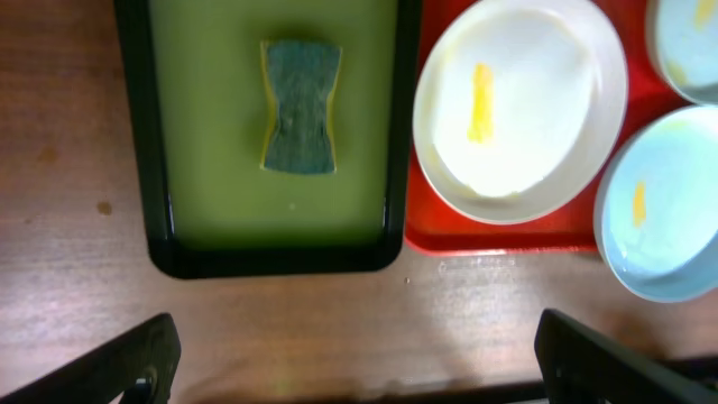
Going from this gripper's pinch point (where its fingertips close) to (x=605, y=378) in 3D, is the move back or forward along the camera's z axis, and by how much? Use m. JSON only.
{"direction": "back", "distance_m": 0.025}

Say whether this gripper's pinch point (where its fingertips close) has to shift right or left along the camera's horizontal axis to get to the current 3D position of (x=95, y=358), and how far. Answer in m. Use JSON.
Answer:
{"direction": "left", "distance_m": 0.049}

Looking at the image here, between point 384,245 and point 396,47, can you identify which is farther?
point 384,245

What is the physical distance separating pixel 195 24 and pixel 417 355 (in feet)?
1.16

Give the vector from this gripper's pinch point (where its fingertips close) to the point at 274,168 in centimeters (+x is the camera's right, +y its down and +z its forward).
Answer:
(-6.1, -5.8, 17.0)

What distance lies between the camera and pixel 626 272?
0.37 m

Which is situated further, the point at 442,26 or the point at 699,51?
the point at 699,51

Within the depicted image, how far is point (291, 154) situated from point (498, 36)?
0.19 meters

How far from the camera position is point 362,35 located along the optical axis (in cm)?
27.0

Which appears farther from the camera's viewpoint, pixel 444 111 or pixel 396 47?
pixel 444 111

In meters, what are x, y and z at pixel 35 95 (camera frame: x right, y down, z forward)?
(-0.224, -0.074, 0.249)

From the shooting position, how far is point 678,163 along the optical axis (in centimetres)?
35.4

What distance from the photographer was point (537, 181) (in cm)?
33.5

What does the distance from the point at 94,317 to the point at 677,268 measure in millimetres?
565

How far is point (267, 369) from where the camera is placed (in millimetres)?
349

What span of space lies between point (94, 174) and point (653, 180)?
19.45 inches

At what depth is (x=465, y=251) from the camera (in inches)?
13.21

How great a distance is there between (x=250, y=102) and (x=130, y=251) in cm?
15.6

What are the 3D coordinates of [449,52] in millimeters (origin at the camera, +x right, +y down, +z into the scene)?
(70, -118, 284)

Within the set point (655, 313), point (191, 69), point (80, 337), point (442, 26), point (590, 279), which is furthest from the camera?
point (655, 313)

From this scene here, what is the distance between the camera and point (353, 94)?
281 millimetres

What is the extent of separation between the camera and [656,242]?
1.215ft

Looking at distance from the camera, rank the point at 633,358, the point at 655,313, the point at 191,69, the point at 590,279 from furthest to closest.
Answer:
the point at 655,313
the point at 590,279
the point at 191,69
the point at 633,358

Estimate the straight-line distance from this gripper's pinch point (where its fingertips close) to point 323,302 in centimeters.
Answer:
25.1

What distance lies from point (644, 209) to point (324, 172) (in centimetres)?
32.3

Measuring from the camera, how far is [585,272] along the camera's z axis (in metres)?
0.38

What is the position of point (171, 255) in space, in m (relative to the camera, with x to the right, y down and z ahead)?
(-0.144, 0.040, 0.276)
